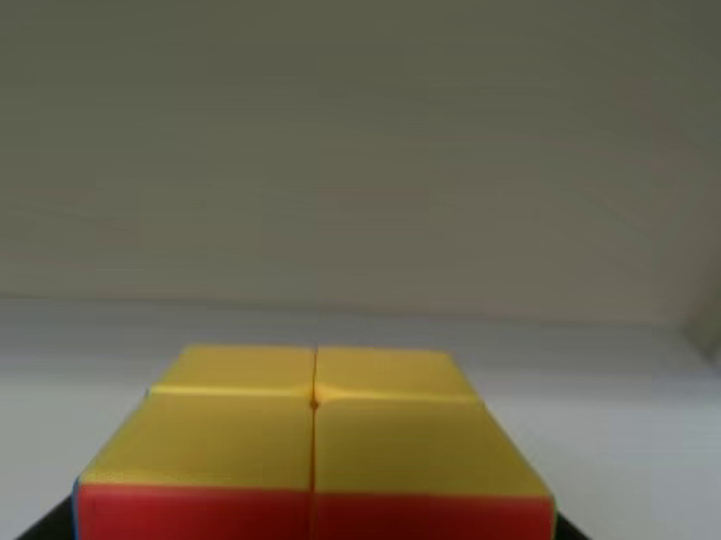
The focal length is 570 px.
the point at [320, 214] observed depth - 29.8 cm
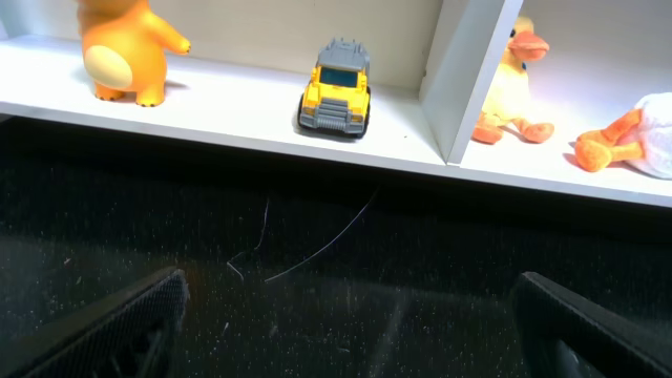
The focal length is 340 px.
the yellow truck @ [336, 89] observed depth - 30.2 cm
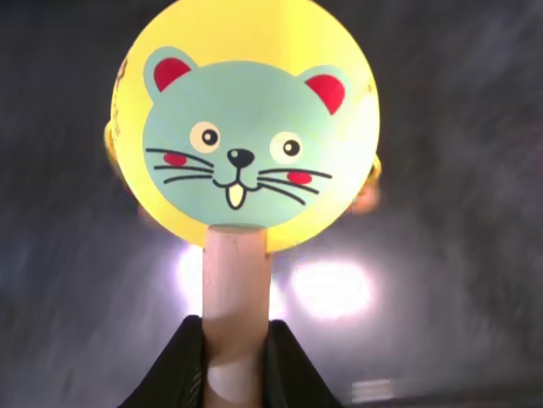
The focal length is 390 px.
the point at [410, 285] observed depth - 31.2 cm
